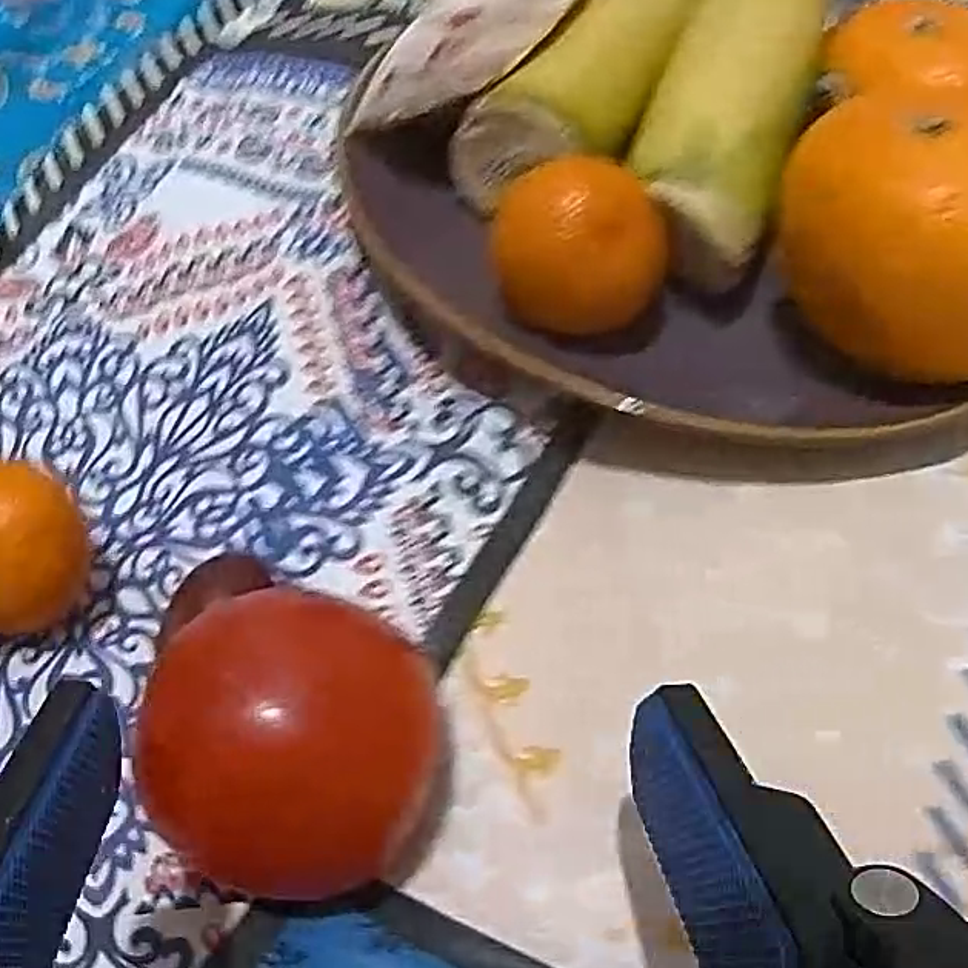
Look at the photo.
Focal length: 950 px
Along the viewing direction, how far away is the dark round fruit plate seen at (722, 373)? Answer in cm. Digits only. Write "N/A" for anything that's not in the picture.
18.9

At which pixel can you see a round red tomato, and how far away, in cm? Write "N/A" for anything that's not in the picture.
(288, 744), 12.7 centimetres

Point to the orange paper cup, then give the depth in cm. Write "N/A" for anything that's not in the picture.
N/A

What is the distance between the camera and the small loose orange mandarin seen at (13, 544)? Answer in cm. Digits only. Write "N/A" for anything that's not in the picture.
15.9

